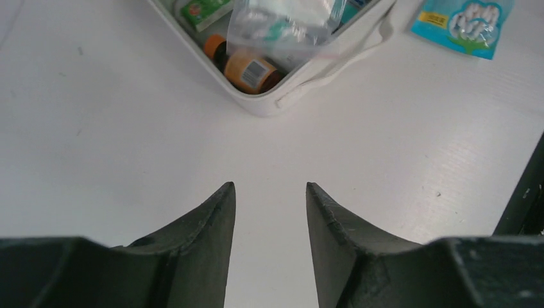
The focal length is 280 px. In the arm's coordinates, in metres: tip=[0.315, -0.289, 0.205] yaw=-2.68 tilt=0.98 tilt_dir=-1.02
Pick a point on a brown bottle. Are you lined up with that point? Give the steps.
Brown bottle: pixel (252, 74)
Where the gripper would land, going straight down: (293, 184)
Error right in the image ≈ -0.040 m
Error up in the image ≈ 0.120 m
Image right, in the arm's axes = (cos(yaw), sin(yaw)) = (cos(-2.68), sin(-2.68)) = (-0.895, -0.445)
Image up, in the arm's axes = (-sin(yaw), cos(yaw)) = (0.445, -0.895)
Move = error right × image right + error up × image up = -0.040 × (-0.895, -0.445) + 0.120 × (0.445, -0.895) = (0.089, -0.090) m
New position = tip + move = (0.315, -0.289) + (0.089, -0.090) = (0.404, -0.379) m
Length of the move = √(0.089² + (-0.090)²) = 0.127 m
Lined up (within 0.02 m)? 0.127 ≥ 0.02, so no
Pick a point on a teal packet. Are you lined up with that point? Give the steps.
Teal packet: pixel (459, 24)
Where the gripper would land, going straight down: (293, 184)
Error right in the image ≈ 0.195 m
Error up in the image ≈ 0.181 m
Image right, in the arm's axes = (cos(yaw), sin(yaw)) = (cos(-2.68), sin(-2.68)) = (-0.895, -0.445)
Image up, in the arm's axes = (-sin(yaw), cos(yaw)) = (0.445, -0.895)
Move = error right × image right + error up × image up = 0.195 × (-0.895, -0.445) + 0.181 × (0.445, -0.895) = (-0.094, -0.249) m
New position = tip + move = (0.315, -0.289) + (-0.094, -0.249) = (0.221, -0.538) m
Length of the move = √((-0.094)² + (-0.249)²) = 0.266 m
Lined up (within 0.02 m)? 0.266 ≥ 0.02, so no
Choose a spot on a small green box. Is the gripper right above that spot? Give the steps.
Small green box: pixel (203, 12)
Where the gripper would land, going straight down: (293, 184)
Error right in the image ≈ -0.104 m
Error up in the image ≈ 0.210 m
Image right, in the arm's axes = (cos(yaw), sin(yaw)) = (cos(-2.68), sin(-2.68)) = (-0.895, -0.445)
Image up, in the arm's axes = (-sin(yaw), cos(yaw)) = (0.445, -0.895)
Move = error right × image right + error up × image up = -0.104 × (-0.895, -0.445) + 0.210 × (0.445, -0.895) = (0.187, -0.142) m
New position = tip + move = (0.315, -0.289) + (0.187, -0.142) = (0.502, -0.431) m
Length of the move = √(0.187² + (-0.142)²) = 0.235 m
Lined up (within 0.02 m)? 0.235 ≥ 0.02, so no
